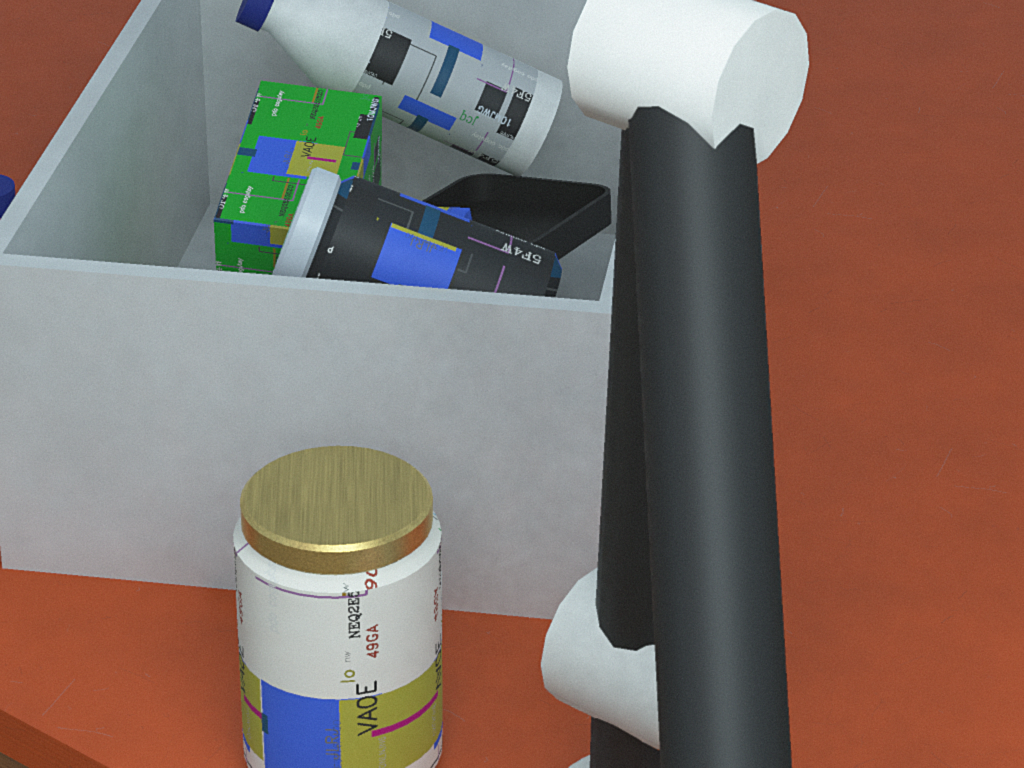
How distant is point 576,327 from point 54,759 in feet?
1.009

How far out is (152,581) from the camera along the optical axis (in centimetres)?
145.2

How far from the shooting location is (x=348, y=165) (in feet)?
5.043

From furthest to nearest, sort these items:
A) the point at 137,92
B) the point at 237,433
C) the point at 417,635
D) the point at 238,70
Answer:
the point at 238,70 → the point at 137,92 → the point at 237,433 → the point at 417,635

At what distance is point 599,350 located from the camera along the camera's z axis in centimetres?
134.9

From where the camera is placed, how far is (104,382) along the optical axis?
4.585 ft

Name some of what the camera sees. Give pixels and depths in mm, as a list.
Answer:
- bottle (417,74): 1601 mm

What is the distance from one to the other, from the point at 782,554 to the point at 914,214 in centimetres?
38.0

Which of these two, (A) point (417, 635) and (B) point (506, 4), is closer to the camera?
(A) point (417, 635)

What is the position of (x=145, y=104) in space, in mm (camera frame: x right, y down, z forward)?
(-199, -152, 1619)

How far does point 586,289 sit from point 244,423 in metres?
0.355

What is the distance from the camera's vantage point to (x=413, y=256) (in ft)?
4.630

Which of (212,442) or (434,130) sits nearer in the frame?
(212,442)

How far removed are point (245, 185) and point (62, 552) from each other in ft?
0.700

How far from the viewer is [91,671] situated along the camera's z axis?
138.9 cm

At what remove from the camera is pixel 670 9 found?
42.21 inches

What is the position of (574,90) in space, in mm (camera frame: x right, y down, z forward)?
(23, -108, 1097)

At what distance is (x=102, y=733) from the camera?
134.9 centimetres
